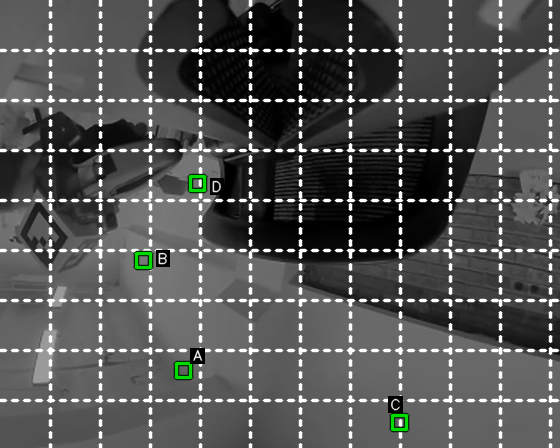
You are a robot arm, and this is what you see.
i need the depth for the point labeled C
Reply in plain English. From the lens, the point labeled C is about 0.65 m away.
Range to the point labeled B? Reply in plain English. The camera sees the point labeled B at a depth of 2.80 m.
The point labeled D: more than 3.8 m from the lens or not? No.
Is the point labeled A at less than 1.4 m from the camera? No.
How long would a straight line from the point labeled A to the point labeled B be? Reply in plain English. Measured point to point, the point labeled A and the point labeled B are 1.70 m apart.
